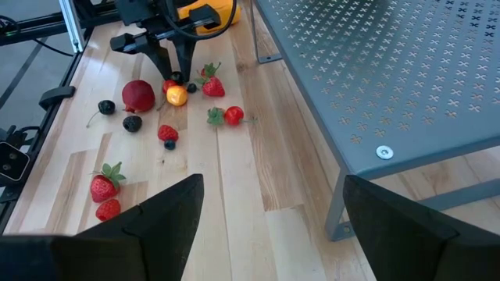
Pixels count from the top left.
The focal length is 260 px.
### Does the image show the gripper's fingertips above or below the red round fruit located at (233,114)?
below

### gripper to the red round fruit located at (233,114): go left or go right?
left

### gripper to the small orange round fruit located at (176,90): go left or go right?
left

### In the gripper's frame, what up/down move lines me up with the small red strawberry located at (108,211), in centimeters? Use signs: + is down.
11.9

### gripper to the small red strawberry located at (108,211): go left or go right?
left

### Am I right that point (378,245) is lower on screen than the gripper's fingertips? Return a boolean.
true

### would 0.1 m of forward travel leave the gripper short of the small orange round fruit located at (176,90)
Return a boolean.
true

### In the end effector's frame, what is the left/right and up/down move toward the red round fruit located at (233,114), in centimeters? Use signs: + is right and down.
[-3.6, 3.2]

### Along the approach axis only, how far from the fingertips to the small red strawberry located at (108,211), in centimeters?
14.5

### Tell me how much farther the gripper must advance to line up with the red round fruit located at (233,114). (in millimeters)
244

